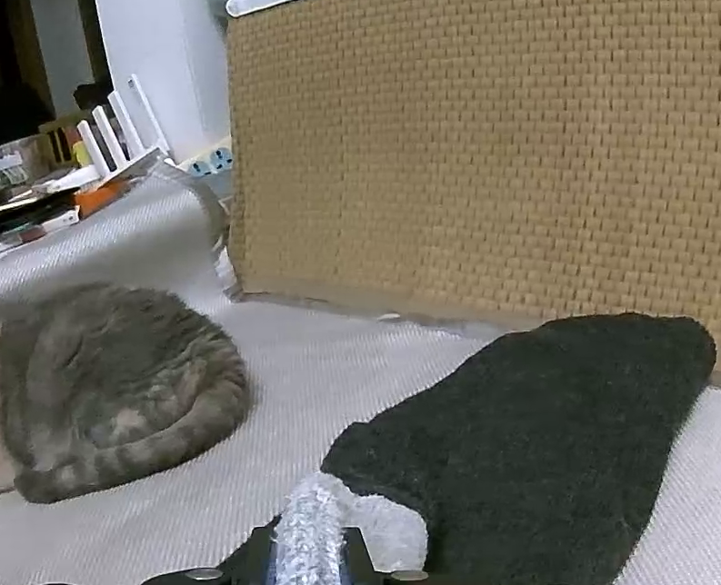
Looking at the spot at x=279, y=240 and the spot at x=611, y=411, what sits nearer the lens is the spot at x=611, y=411.
Of the spot at x=371, y=69 and the spot at x=415, y=437, the more distant from the viewpoint is the spot at x=371, y=69.
The spot at x=371, y=69 and the spot at x=165, y=88 sit about 0.45 m from each other.
The z-distance from the camera to the spot at x=79, y=553 is 0.49 m.
The camera depth at the spot at x=165, y=88 is 1.09 m.
